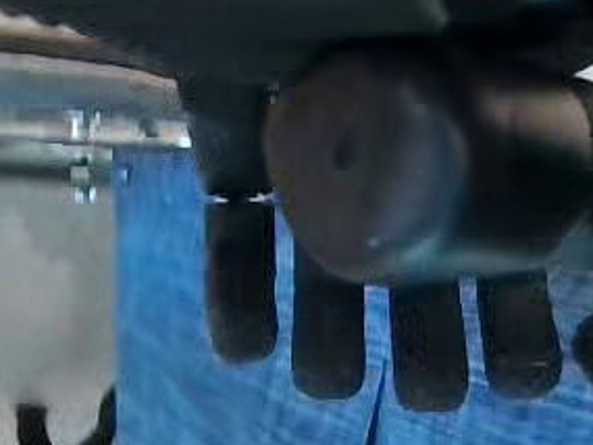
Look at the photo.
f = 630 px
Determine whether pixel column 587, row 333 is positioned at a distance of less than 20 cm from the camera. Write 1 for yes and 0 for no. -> 1
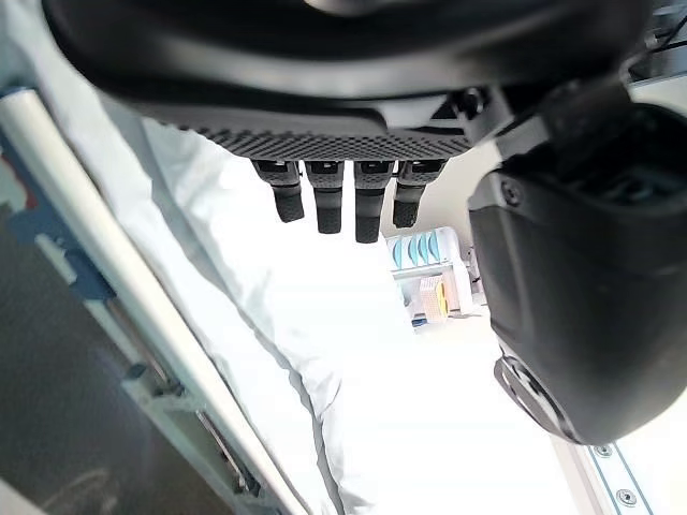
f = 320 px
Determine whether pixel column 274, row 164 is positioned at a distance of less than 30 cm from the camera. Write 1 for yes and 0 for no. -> 1
